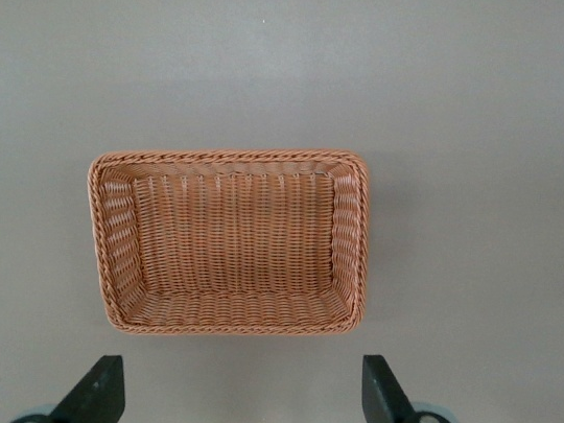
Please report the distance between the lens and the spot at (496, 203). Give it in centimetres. roughly 55.6cm
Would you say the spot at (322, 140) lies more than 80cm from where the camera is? no
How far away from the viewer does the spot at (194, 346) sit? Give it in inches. roughly 23.4in
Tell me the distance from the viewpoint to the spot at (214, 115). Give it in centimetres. roughly 52.4cm
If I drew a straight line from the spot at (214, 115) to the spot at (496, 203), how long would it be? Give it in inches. roughly 15.6in
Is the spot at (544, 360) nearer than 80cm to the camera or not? yes
